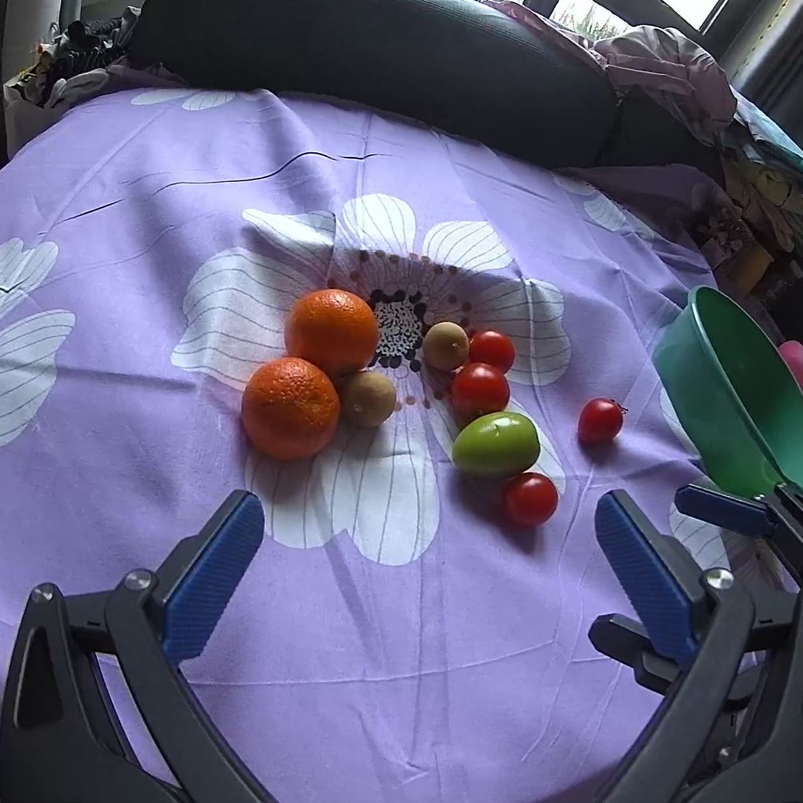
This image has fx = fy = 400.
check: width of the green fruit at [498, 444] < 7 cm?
Yes

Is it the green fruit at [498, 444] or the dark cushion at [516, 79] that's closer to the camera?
The green fruit

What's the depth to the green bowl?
19.3 cm

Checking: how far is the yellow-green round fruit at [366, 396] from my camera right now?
18.1 cm

